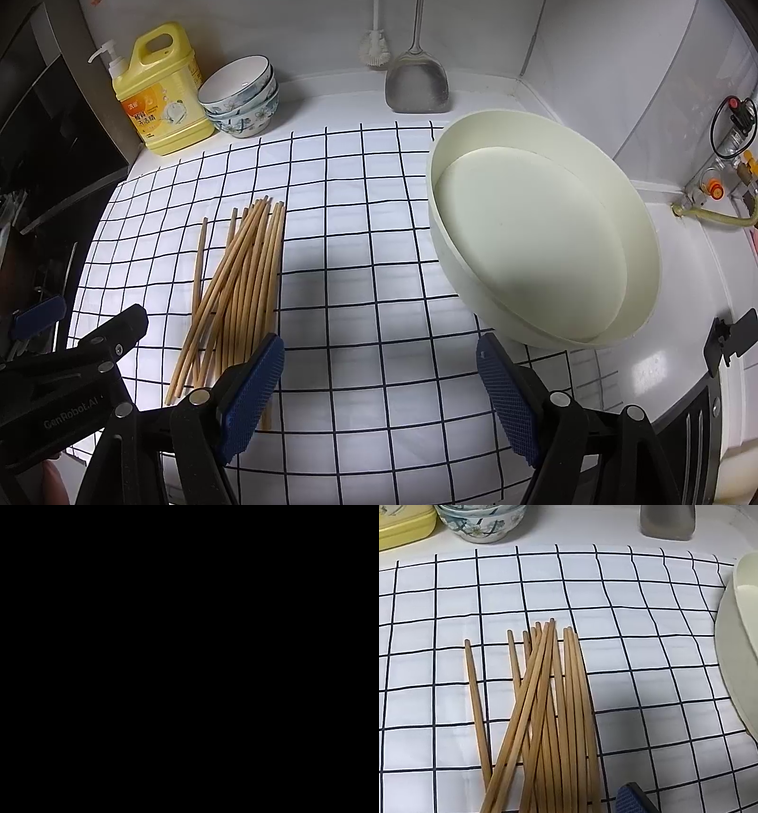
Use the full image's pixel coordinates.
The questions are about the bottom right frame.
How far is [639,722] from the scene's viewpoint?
0.29m

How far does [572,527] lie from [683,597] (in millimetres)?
180

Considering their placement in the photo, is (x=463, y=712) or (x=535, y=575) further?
(x=535, y=575)

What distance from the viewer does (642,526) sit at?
437 millimetres

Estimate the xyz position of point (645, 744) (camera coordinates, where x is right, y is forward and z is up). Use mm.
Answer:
(73, 280, -76)

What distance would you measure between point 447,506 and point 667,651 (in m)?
0.29

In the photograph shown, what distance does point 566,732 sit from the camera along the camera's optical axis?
269 mm

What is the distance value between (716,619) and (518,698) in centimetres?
26.8

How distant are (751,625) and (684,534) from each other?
0.18m

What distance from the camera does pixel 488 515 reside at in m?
0.33

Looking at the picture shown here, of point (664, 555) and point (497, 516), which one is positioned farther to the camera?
point (664, 555)

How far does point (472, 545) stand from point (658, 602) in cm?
24.3

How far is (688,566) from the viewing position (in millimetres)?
409

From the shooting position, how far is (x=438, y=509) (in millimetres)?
326

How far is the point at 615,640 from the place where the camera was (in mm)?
333

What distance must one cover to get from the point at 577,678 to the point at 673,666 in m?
0.11

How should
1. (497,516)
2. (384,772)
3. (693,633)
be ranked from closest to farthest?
(384,772) → (497,516) → (693,633)

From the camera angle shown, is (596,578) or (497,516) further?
(596,578)

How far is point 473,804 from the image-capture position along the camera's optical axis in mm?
224

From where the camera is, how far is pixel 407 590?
0.32m

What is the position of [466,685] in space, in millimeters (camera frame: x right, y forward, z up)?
(-92, 277, -24)

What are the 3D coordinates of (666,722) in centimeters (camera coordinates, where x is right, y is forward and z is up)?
(9.7, 29.7, -5.8)

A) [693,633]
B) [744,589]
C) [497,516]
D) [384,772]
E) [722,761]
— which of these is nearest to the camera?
[384,772]
